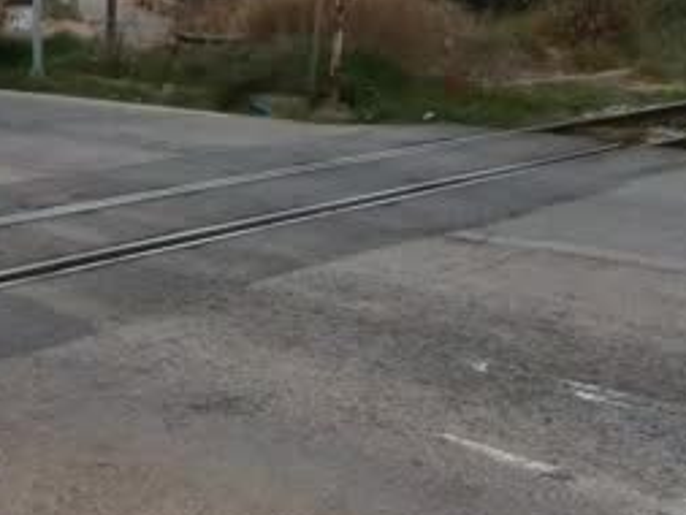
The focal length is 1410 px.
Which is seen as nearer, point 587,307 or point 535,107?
point 587,307

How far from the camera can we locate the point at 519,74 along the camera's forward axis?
827 inches

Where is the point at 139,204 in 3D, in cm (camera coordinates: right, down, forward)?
(-136, -35, 941)

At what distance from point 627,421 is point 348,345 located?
1.31 meters

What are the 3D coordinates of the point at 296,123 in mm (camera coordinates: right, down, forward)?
(-478, -1395, 14693)

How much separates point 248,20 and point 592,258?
10953 mm

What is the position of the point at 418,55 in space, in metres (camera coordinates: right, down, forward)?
(0.93, -2.49, 17.51)

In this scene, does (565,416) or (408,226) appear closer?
(565,416)

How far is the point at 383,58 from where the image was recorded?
17022 millimetres

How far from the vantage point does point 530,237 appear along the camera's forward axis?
29.2 ft

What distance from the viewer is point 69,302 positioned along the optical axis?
6.77 m

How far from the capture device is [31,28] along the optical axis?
19.2 metres

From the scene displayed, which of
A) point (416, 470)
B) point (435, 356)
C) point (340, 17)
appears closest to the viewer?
point (416, 470)

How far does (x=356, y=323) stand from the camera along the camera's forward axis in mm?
6608

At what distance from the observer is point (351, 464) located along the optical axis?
4.84 meters

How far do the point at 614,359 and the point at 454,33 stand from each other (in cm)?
1212

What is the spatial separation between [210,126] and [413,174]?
3.41 metres

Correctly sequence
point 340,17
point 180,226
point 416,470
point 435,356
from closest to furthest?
point 416,470, point 435,356, point 180,226, point 340,17

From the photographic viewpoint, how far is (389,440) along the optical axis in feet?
16.7

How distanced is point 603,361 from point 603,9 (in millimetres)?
18621

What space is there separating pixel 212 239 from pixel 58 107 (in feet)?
24.3

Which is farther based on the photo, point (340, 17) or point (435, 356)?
point (340, 17)

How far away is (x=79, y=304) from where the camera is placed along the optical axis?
6727 millimetres
